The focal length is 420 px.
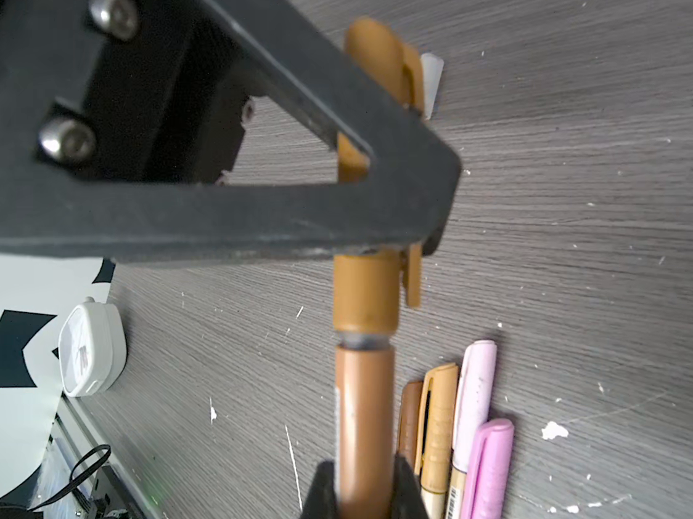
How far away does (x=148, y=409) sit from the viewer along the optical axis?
0.447 metres

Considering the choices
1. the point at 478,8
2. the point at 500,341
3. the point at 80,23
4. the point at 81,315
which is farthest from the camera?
the point at 81,315

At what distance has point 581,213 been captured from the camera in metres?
0.191

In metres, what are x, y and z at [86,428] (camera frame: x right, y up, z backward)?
(-0.328, -0.200, -0.548)

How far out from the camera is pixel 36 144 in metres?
0.066

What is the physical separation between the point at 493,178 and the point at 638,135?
6.8cm

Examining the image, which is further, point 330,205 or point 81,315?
point 81,315

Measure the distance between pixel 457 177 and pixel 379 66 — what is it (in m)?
0.026

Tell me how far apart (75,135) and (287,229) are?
0.037 m

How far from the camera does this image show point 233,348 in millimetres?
362

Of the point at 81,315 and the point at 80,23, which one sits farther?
the point at 81,315

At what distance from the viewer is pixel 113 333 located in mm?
508

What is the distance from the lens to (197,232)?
69 mm

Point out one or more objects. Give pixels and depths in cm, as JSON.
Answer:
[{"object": "tan pen cap", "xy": [366, 293], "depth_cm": 7.9}]

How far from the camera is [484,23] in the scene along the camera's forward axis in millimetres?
247

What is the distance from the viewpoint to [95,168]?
0.074 m

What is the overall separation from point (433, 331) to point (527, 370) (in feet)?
0.181

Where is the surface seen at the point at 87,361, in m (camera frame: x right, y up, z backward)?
(-0.295, -0.108, -0.492)
